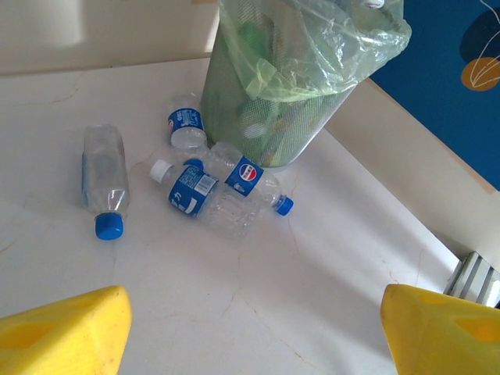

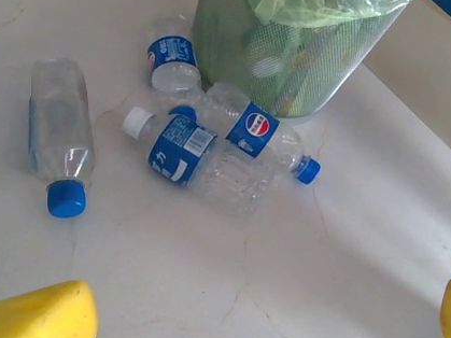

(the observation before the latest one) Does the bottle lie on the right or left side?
left
